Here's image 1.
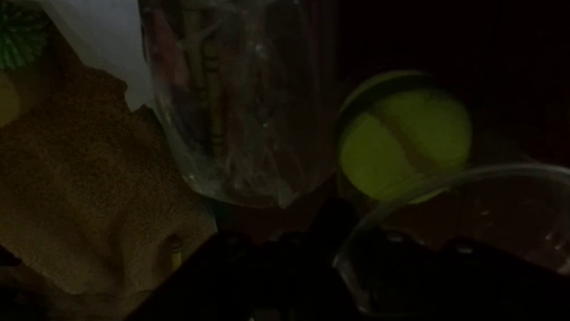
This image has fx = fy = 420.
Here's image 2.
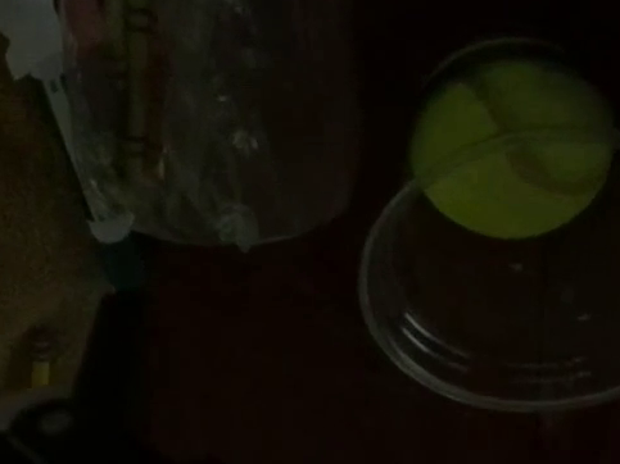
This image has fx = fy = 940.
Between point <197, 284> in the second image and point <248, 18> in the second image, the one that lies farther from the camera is point <197, 284> in the second image.
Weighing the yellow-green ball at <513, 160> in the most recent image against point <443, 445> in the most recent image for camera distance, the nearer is the yellow-green ball at <513, 160> in the most recent image.
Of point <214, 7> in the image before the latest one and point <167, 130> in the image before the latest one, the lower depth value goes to point <214, 7> in the image before the latest one.
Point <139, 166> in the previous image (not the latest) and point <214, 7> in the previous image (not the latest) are 14 cm apart.
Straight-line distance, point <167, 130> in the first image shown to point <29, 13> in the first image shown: 8 cm.
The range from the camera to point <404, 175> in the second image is 35 cm.
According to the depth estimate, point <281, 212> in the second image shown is 34 cm from the camera.
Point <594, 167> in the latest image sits 29 cm from the camera.
